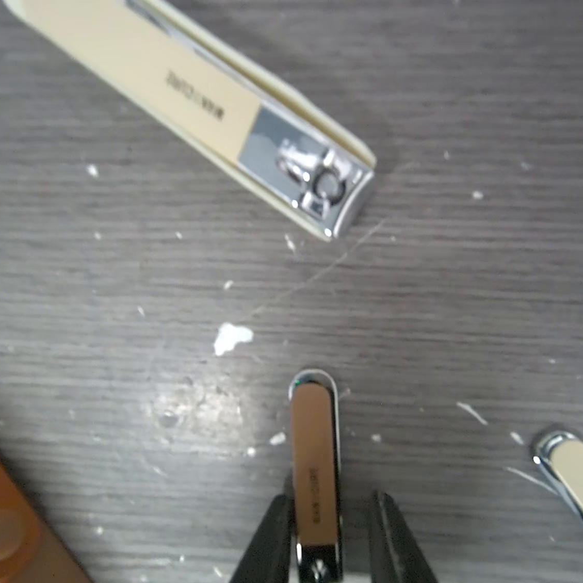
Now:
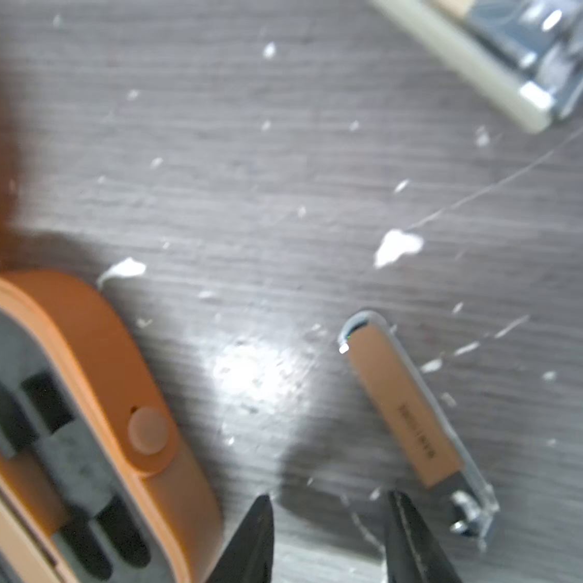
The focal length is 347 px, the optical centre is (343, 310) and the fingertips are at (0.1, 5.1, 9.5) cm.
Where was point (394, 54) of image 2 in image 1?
[204, 175]
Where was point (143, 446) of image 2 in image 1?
out of view
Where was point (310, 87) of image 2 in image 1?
[133, 202]
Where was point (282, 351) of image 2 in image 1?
[138, 439]
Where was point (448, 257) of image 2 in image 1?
[276, 344]
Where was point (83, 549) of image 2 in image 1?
out of view
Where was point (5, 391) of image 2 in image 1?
out of view
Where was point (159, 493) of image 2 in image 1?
out of view
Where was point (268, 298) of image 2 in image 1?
[119, 391]
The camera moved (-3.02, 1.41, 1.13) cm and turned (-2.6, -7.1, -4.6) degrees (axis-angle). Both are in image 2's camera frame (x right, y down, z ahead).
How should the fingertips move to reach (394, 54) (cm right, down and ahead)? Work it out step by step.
Same point in image 1: (204, 175)
Lens distortion: small
Corrected for the turn = (204, 175) rotated by (2.6, 7.1, 4.6) degrees = (261, 153)
Parallax in x = 261 - 394 = -133 px
Pixels from centre = 261 - 343 = -82 px
Depth = (focal length * move right - pixels from centre * move ahead) / parallax = (347 * (-3.02) - (-82) * 1.13) / (-133) = (-1047.94 - (-92.66)) / (-133) = -955.28 / (-133) = 7.2 cm
Right of the camera: about 1.0 cm
Down from the camera: about -5.0 cm
From the fingertips = (right, down, depth) - fingertips = (1.0, -5.0, 7.2) - (0.1, 5.1, 9.5) = (0.9, -10.1, -2.3) cm
Is that point where the fingertips would close? no
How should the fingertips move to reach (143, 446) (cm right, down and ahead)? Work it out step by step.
Same point in image 1: out of view, so can't triangulate
Estimated depth: about 8.8 cm
Right of the camera: about -5.1 cm
Down from the camera: about 3.2 cm
From the fingertips = (right, down, depth) - fingertips = (-5.1, 3.2, 8.8) - (0.1, 5.1, 9.5) = (-5.2, -1.9, -0.7) cm
Is that point where the fingertips would close? no
